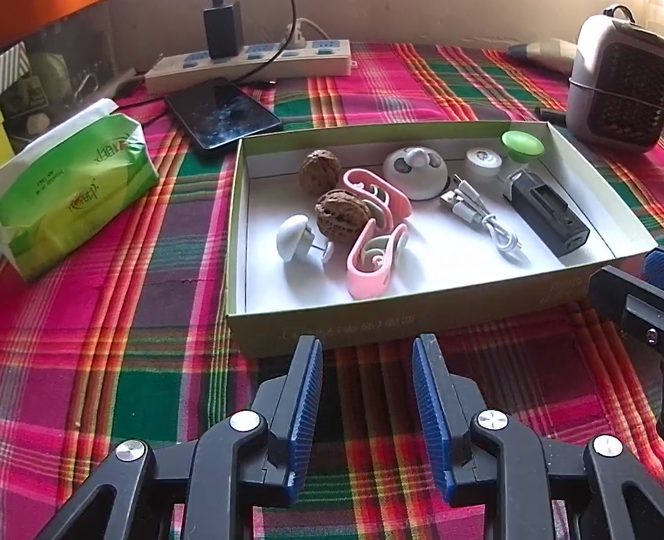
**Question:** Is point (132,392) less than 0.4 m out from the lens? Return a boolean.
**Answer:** True

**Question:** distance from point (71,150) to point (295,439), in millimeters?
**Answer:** Approx. 263 mm.

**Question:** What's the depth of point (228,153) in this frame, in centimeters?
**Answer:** Approx. 29.5 cm.

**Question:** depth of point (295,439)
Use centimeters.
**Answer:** Approx. 7.7 cm.

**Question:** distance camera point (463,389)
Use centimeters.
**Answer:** Approx. 8.9 cm.

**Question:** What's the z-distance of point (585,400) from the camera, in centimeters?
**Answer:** Approx. 15.1 cm.

